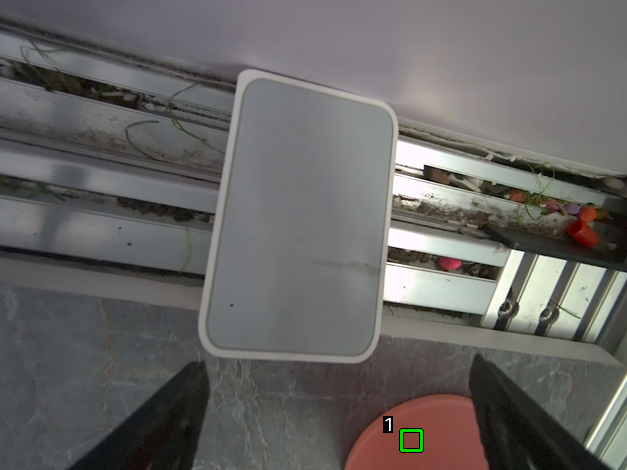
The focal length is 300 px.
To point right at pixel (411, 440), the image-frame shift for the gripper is down.
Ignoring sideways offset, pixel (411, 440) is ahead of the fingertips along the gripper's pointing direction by 3 cm.
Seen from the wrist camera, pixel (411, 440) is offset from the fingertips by 4 cm right.
